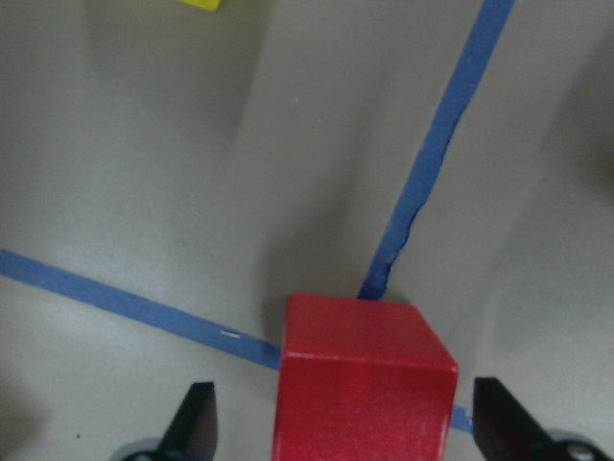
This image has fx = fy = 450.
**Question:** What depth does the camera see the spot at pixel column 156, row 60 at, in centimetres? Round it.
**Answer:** Approx. 15 cm.

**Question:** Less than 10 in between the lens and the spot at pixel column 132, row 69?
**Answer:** Yes.

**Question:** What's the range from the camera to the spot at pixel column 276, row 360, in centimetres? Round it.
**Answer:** Approx. 17 cm.

